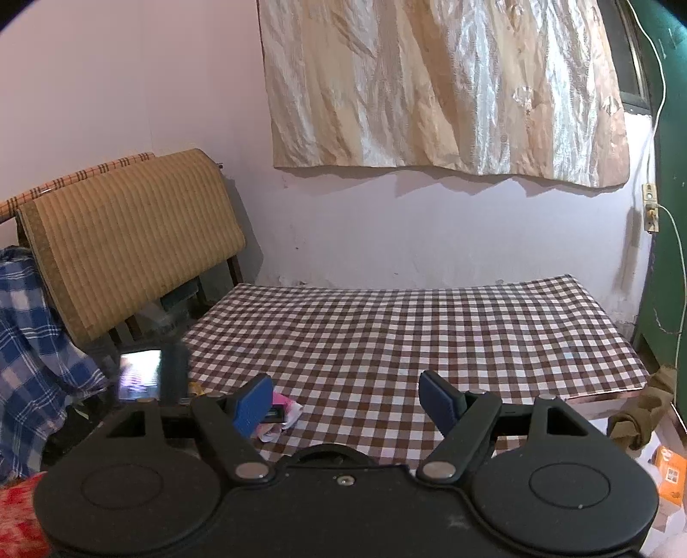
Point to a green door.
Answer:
[664,286]

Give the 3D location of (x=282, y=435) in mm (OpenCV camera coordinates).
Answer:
(-85, 177, 386)

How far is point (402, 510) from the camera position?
46 mm

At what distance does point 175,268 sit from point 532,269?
1.237 m

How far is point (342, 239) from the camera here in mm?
1226

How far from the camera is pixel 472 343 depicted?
499 millimetres

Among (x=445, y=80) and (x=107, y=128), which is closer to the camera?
(x=445, y=80)

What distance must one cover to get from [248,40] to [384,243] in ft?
3.332

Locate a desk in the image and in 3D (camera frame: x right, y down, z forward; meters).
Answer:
(430,326), at (0.149, 0.046, 0.561)

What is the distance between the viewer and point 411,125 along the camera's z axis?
0.922 m

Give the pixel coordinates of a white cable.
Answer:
(674, 225)

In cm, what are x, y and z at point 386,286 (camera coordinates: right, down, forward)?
(15.3, -5.7, 125.2)

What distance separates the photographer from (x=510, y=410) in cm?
8.3

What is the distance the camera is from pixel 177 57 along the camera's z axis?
3.265 ft

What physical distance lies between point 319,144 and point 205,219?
1.585ft

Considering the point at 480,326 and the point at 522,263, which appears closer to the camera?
the point at 480,326

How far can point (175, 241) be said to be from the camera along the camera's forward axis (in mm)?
941

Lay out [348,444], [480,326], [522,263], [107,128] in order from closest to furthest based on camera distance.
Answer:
[348,444], [480,326], [522,263], [107,128]

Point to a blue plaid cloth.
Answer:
[30,326]

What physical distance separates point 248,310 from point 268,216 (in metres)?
0.700

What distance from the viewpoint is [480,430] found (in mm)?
69

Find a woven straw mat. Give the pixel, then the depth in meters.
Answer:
[129, 232], 0.796 meters
